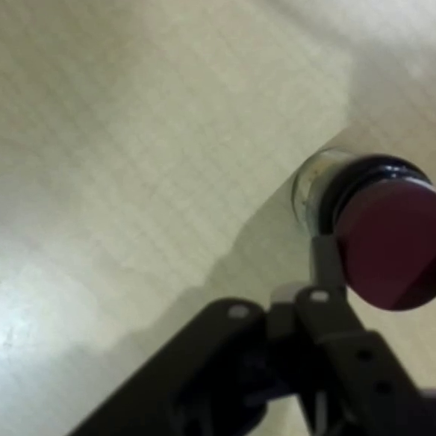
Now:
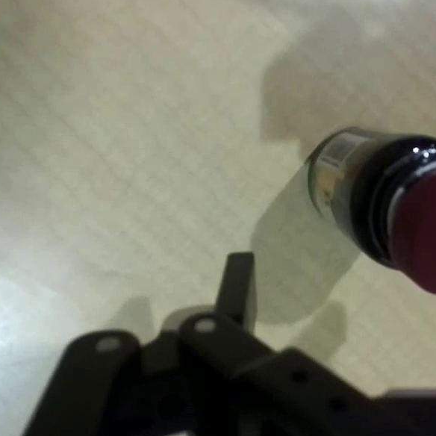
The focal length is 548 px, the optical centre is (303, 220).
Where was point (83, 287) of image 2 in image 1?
[102, 280]
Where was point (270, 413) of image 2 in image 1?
on the gripper
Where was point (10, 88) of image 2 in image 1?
[60, 95]
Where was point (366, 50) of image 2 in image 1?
[381, 89]
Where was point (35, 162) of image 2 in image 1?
[74, 162]
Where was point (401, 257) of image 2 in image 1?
moved
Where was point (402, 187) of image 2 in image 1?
moved
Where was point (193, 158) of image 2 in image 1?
[215, 172]
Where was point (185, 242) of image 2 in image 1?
[199, 248]
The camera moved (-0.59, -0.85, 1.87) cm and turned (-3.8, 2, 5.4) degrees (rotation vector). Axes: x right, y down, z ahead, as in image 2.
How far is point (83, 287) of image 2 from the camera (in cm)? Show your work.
In image 1: (102, 280)
Lens distortion: small
Corrected for the turn = (102, 280) rotated by (3.8, -2, -5.4) degrees = (86, 264)
Disparity in y = 264 − 287 = -23 px
Pixels from centre = 264 − 220 = 44 px
Depth = (focal length × move down − pixels from centre × move ahead) / disparity = (548 × (-0.85) − 44 × 1.87) / (-23) = (-465.8 − 82.28) / (-23) = -548.08 / (-23) = 23.8 cm
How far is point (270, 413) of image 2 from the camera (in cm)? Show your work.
In image 1: it moves with the camera, so can't triangulate
Depth ≈ 8.8 cm
